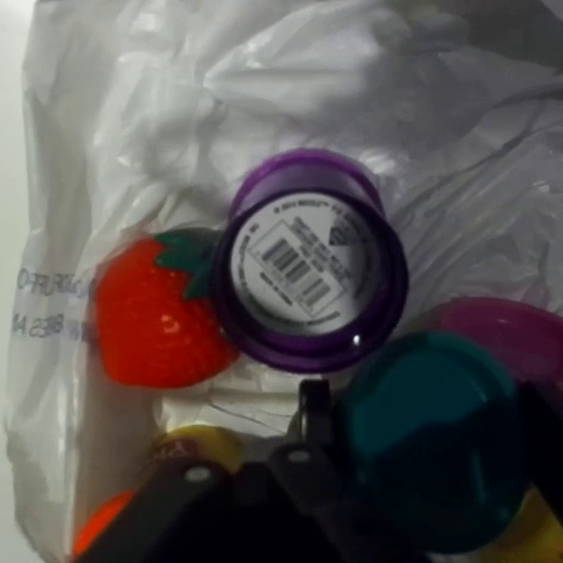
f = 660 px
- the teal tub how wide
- Probably around 4.1 centimeters.
